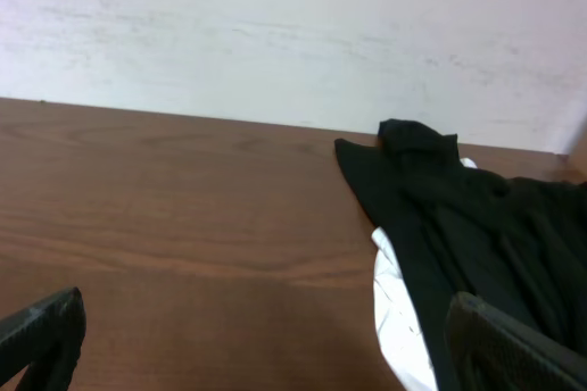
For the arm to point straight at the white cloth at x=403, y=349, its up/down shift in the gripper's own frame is 6.2 inches down.
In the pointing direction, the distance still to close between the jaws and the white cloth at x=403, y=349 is 5.1 inches.
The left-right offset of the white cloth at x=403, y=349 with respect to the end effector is 4.1 inches to the right.
